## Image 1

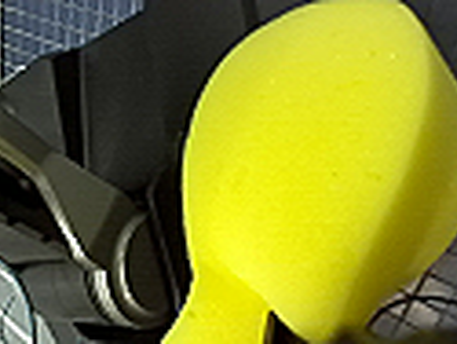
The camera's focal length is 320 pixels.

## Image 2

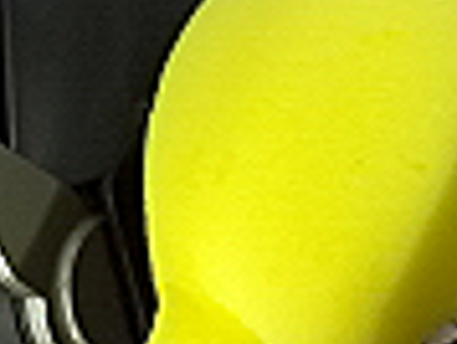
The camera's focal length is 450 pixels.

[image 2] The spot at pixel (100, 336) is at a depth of thirty centimetres.
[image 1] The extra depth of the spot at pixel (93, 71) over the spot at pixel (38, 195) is twenty-one centimetres.
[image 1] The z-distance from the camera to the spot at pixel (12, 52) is ninety-five centimetres.
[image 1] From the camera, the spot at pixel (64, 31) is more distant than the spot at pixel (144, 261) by fifty centimetres.
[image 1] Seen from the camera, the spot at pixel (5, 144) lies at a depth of twenty-seven centimetres.
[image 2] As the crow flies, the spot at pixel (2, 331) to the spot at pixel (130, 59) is twenty-two centimetres.
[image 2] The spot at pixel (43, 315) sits twenty-nine centimetres from the camera.
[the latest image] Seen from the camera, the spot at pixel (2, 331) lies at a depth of thirty centimetres.
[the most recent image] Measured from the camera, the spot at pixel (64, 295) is twenty-nine centimetres away.
